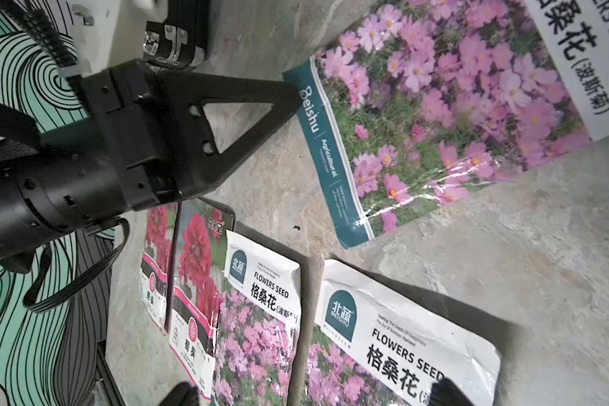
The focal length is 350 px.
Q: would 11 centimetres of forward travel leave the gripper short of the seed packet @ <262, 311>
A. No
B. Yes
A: B.
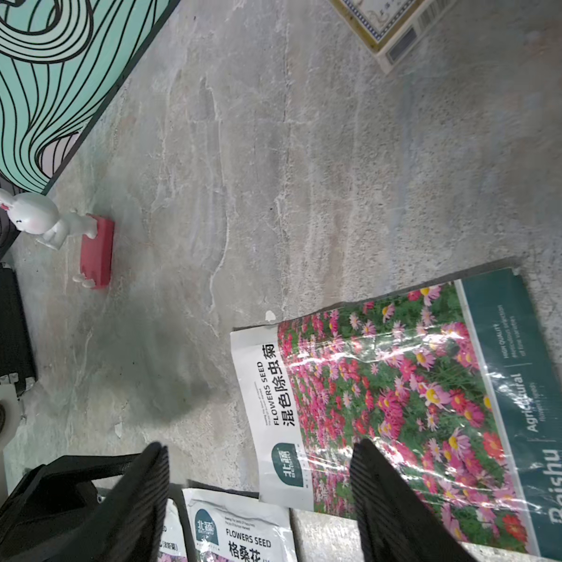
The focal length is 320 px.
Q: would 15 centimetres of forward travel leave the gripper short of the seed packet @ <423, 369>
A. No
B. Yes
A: A.
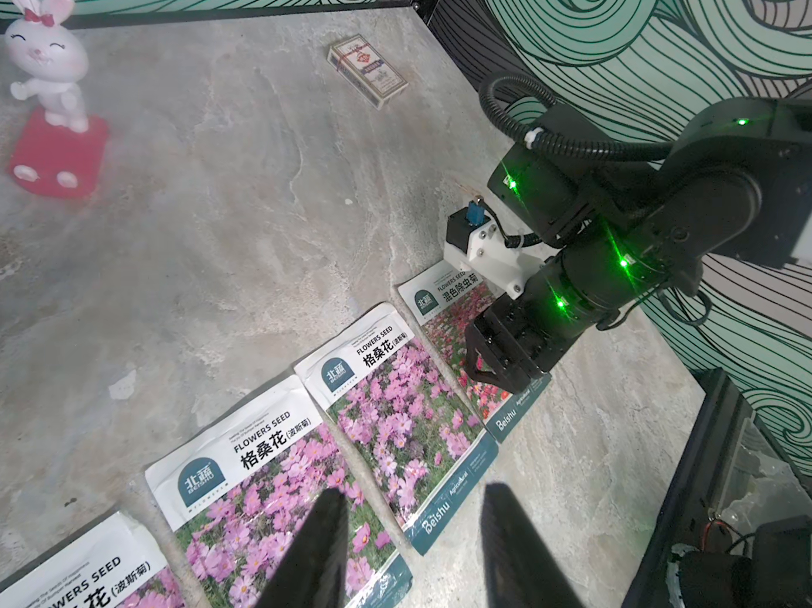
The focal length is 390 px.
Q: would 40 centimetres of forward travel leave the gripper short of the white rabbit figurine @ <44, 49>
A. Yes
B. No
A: B.
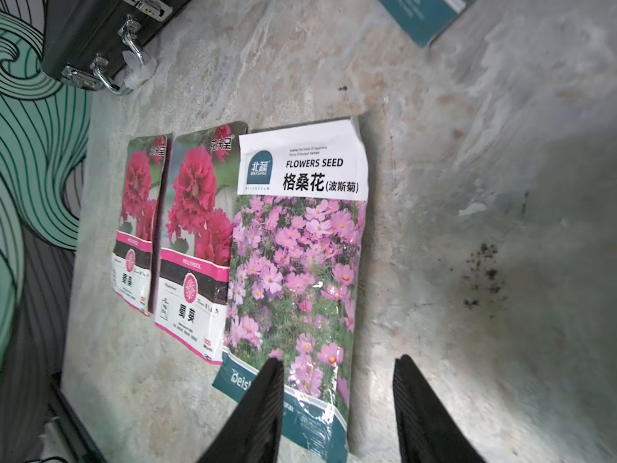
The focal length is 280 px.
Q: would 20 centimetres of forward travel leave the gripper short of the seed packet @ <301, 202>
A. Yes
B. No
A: B.
